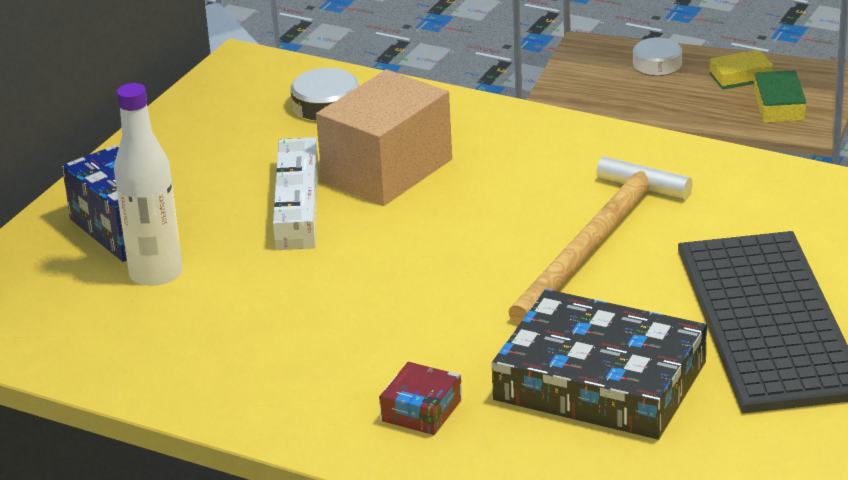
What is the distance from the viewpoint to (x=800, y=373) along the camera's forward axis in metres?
2.282

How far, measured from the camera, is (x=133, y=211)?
2.454m

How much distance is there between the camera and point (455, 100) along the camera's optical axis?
2.822 metres

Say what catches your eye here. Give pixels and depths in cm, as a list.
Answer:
- can (319,90): 278.8 cm
- keyboard (768,321): 236.1 cm

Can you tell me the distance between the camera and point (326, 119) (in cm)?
261.5

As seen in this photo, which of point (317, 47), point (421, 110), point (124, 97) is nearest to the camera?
point (124, 97)

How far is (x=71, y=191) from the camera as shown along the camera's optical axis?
259.3 centimetres

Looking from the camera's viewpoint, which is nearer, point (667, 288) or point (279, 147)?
point (667, 288)

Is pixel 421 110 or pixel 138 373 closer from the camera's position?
pixel 138 373

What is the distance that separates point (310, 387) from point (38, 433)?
0.653 meters

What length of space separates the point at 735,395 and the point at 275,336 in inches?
19.42

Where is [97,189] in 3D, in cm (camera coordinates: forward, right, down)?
(254.0, -36.7, -5.7)

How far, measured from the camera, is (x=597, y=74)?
3.949 metres

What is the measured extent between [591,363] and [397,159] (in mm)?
458

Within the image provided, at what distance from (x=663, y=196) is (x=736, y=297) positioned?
9.48 inches

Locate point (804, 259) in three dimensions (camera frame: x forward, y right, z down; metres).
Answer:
(2.460, 0.414, 0.021)

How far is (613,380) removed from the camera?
2.234m

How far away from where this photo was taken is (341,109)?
2.626 m
